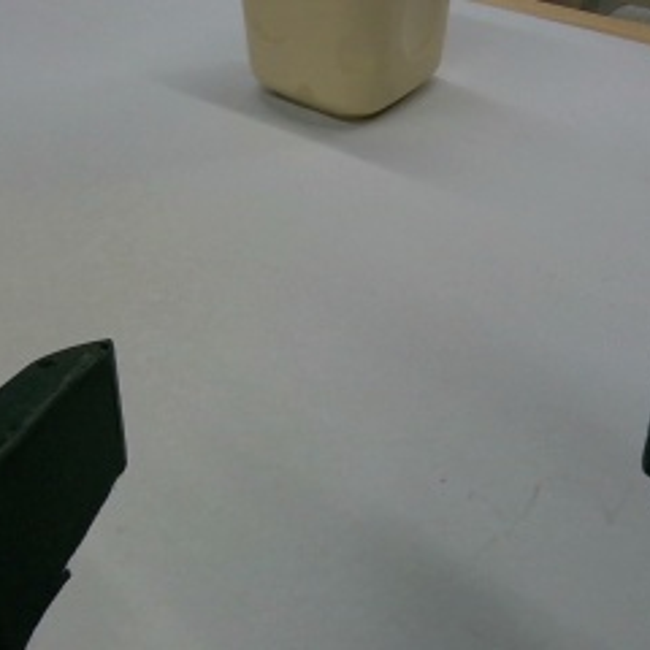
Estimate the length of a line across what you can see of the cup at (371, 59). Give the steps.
True size ≈ 9.4 cm
Edges: (250, 59), (440, 59)
Apparent size = 440 - 250 = 190 px
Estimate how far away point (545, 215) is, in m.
0.235
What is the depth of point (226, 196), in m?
0.245
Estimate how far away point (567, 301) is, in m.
0.200
